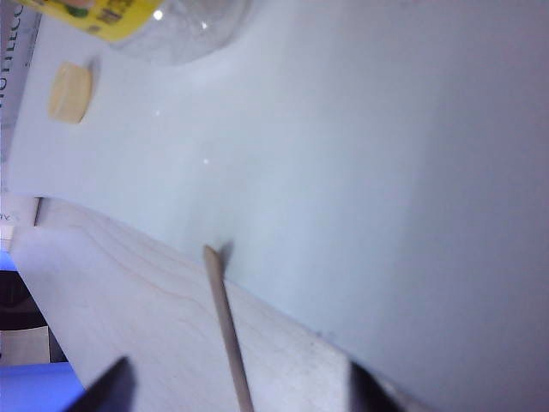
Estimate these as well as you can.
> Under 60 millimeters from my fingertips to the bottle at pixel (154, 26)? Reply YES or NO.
NO.
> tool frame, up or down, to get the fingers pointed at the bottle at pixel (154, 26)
Up.
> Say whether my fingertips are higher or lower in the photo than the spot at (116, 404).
Higher.
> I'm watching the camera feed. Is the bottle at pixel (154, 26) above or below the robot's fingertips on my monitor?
Above.
